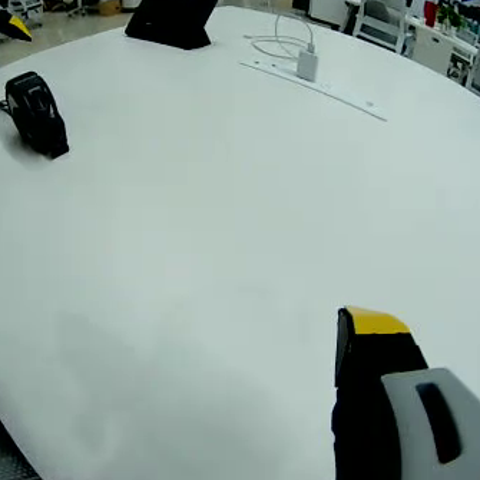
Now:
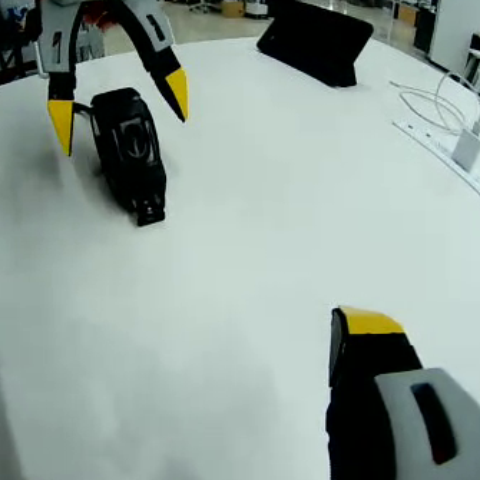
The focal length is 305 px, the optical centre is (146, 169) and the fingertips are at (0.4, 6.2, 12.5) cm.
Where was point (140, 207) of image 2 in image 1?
[51, 146]
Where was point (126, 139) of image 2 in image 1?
[33, 100]
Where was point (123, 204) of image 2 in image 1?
[39, 149]
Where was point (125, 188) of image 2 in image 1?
[38, 137]
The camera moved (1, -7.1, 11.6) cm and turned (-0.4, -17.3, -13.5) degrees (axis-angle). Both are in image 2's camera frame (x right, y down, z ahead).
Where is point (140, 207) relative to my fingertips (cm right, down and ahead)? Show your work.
In image 1: (51, 146)
Lens distortion: small
With the camera's turn undone = (51, 146) rotated by (0.4, 17.3, 13.5) degrees = (153, 135)
Disparity in y = 135 − 207 = -72 px
Pixels from centre = 135 − 169 = -34 px
Depth = (focal length × move down − pixels from centre × move ahead) ÷ disparity = (305 × (-7.1) − (-34) × 11.6) ÷ (-72) = (-2165.5 − (-394.4)) ÷ (-72) = -1771.1 ÷ (-72) = 24.6 cm
Right of the camera = (x − centre x) × depth ÷ focal length = (140 − 146) × 24.6 ÷ 305 = -0.5 cm
Down from the camera = (y − centre y) × depth ÷ focal length = (207 − 169) × 24.6 ÷ 305 = 3.1 cm
From the fingertips = (right, down, depth) − fingertips = (-0.5, 3.1, 24.6) − (0.4, 6.2, 12.5) = (-0.9, -3.1, 12.1) cm
Would closing now pinch that exact spot? no
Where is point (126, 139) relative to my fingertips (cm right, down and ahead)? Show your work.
In image 1: (33, 100)
Lens distortion: too large to triangulate
Depth by eye ≈ 22.6 cm
Right of the camera = (x − centre x) × depth ÷ focal length = (126 − 146) × 22.6 ÷ 305 = -1.5 cm
Down from the camera = (y − centre y) × depth ÷ focal length = (139 − 169) × 22.6 ÷ 305 = -2.2 cm
From the fingertips = (right, down, depth) − fingertips = (-1.5, -2.2, 22.6) − (0.4, 6.2, 12.5) = (-1.9, -8.4, 10.1) cm
Would closing now pinch that exact spot? no
